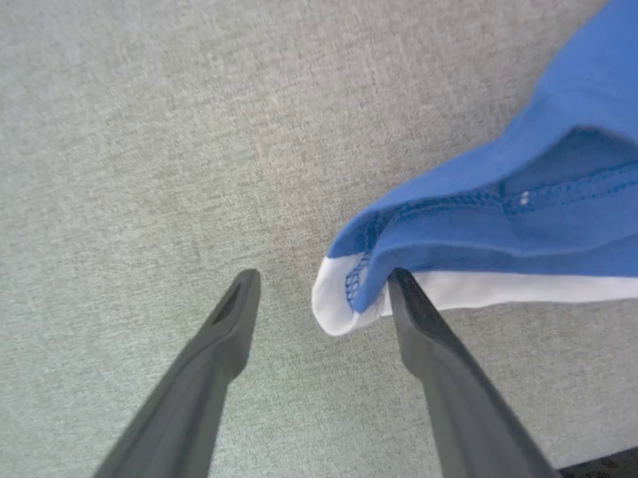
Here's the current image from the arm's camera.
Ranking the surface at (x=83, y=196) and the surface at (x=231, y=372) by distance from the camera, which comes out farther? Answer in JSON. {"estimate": "surface at (x=83, y=196)"}
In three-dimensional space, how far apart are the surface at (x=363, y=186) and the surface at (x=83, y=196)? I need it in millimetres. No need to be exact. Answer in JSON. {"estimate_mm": 104}
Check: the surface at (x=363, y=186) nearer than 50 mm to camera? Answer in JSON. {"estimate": false}
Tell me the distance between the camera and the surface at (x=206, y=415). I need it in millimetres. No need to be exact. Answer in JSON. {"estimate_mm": 66}
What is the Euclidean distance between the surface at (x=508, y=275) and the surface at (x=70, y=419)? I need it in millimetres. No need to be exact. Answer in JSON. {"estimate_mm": 176}
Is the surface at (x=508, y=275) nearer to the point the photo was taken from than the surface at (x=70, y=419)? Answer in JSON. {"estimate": true}
